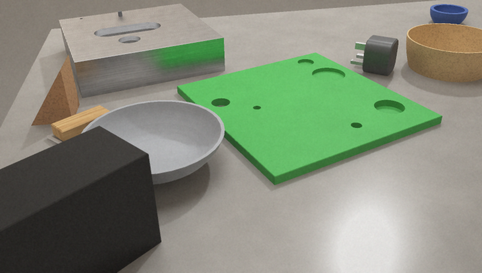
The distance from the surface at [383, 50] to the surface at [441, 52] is 63 mm.
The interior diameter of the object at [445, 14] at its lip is 45 mm.
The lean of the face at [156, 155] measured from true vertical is 90°.
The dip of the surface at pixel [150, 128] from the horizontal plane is 37°.
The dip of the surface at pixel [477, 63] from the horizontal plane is 81°.
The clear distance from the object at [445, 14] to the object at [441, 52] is 109 mm.
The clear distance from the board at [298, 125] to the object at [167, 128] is 19 mm.
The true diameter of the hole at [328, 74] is 39 mm.
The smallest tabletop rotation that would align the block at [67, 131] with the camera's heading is 45°.
